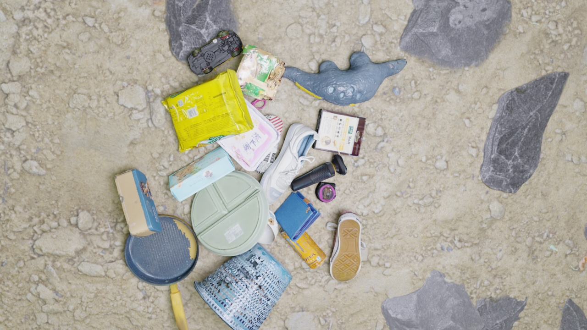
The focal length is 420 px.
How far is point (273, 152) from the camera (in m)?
1.126
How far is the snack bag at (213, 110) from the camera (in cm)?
105.5
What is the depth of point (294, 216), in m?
1.126
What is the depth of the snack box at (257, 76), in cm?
109.4
